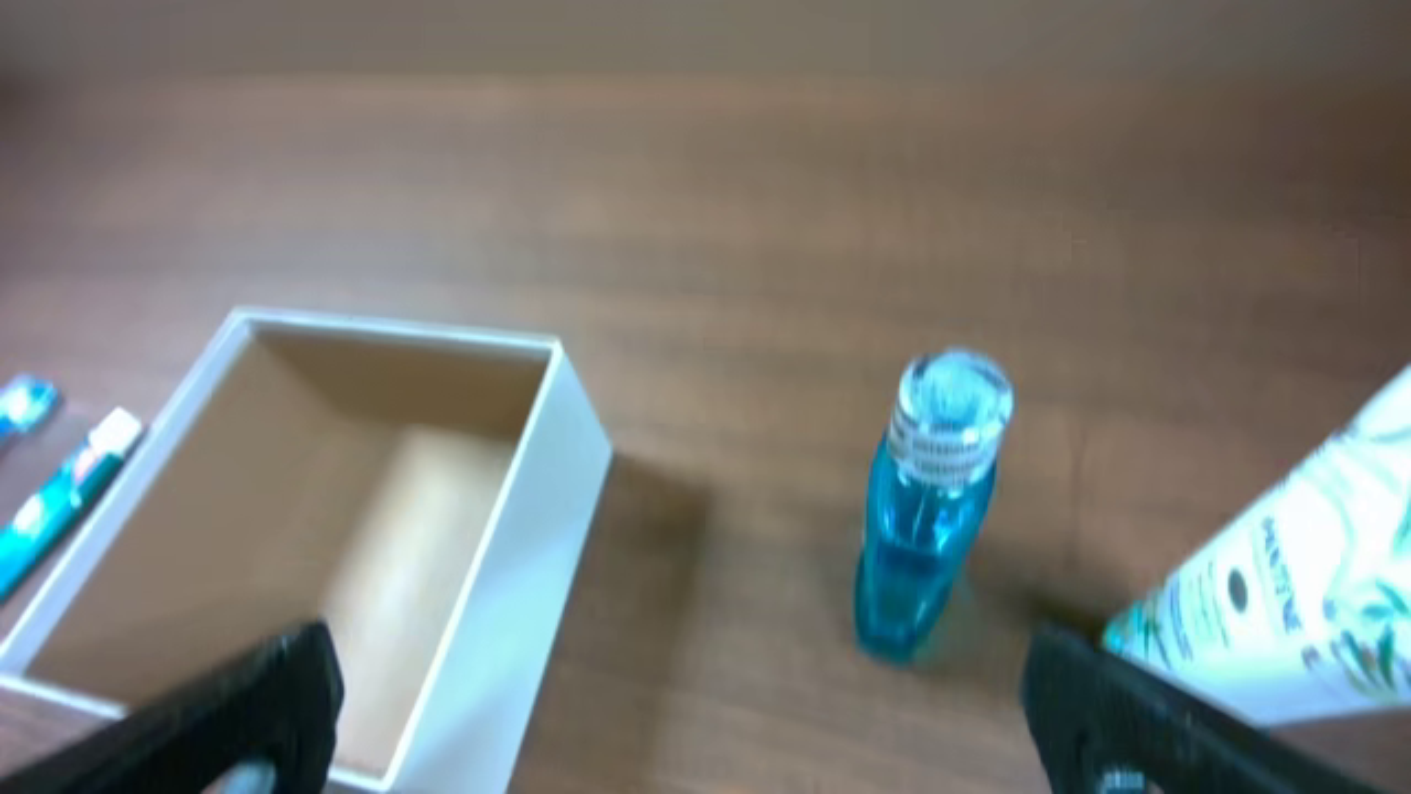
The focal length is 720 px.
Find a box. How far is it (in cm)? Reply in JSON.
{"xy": [360, 484], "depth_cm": 41.5}
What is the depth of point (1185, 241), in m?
0.428
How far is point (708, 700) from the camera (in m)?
0.328
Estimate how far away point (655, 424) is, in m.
0.412
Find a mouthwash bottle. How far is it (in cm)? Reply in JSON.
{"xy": [938, 451], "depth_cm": 19.8}
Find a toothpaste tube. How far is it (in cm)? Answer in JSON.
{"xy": [1271, 627], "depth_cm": 19.1}
